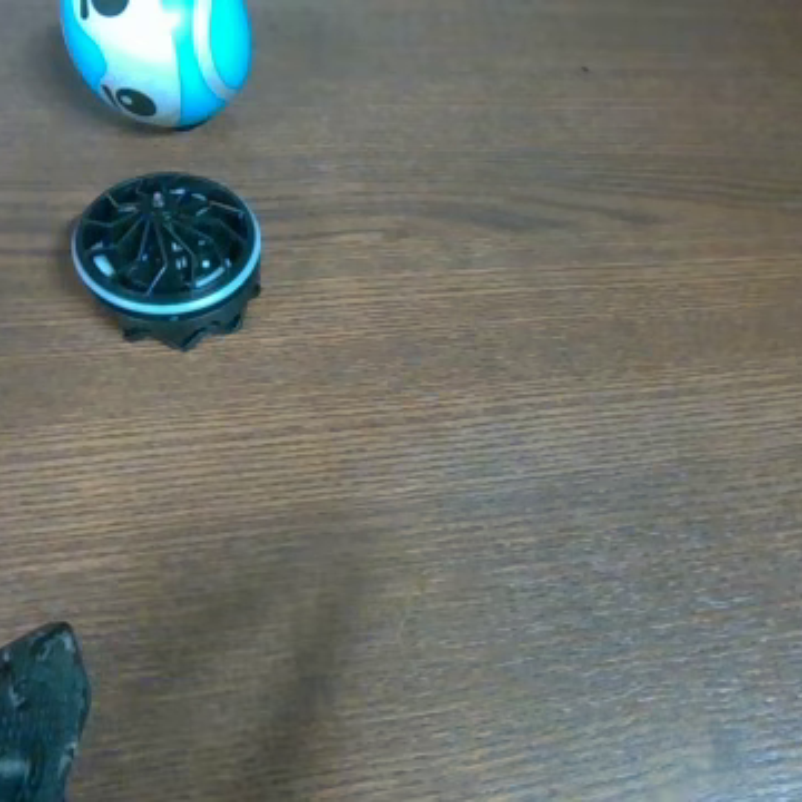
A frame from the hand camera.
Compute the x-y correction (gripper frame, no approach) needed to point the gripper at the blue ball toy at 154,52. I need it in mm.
Shift 88mm to the left and 76mm up.
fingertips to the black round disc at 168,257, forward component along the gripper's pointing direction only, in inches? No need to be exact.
The black round disc at 168,257 is 5in ahead.
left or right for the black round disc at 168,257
Easy: left.
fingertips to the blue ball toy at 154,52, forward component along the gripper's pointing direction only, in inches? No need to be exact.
7in or so.
